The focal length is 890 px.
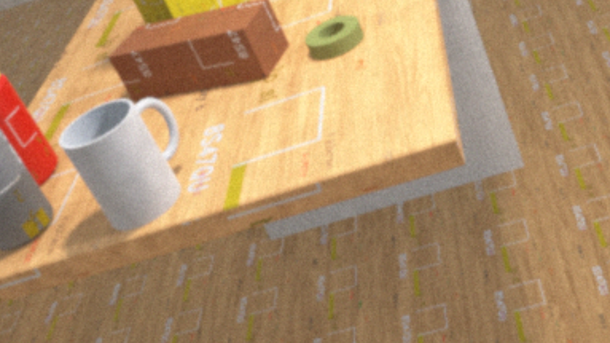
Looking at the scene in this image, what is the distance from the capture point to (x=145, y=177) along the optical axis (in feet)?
2.700

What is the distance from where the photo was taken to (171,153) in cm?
88.2

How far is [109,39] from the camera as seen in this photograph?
4.346 ft

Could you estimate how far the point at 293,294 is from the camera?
1.883m

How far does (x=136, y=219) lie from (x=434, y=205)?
1184 millimetres

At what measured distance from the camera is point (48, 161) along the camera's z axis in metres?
1.002

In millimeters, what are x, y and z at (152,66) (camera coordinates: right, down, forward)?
(-180, -124, 1041)

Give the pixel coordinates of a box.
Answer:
(201, 51)

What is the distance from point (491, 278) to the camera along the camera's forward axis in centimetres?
168.7

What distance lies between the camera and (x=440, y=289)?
5.638 feet

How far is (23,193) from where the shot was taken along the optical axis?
2.897ft

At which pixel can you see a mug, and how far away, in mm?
(125, 161), 807 mm

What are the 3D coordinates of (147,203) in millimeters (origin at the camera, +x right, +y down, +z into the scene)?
(-147, 29, 831)
